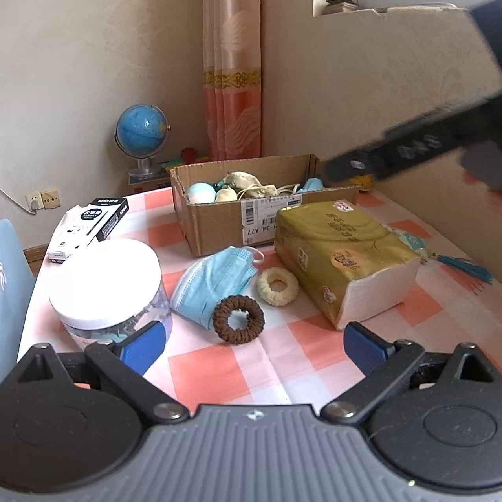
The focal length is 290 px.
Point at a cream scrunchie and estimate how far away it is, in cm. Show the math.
Pixel: (278, 286)
Edges: (257, 292), (297, 281)
Size in the image = sqrt((297 - 257)^2 + (292 - 281)^2) = 41 px
Physical size: about 4.2 cm
Distance from the camera = focal length * physical size / size in the image = 290 * 4.2 / 41 = 29.7 cm
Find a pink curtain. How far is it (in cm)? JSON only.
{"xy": [232, 77], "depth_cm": 76.7}
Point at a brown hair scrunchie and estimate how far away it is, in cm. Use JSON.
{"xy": [239, 318], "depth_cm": 26.4}
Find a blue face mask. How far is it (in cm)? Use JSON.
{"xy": [215, 284], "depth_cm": 26.2}
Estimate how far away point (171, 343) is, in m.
0.243
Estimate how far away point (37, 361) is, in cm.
7.2
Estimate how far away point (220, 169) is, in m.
0.420
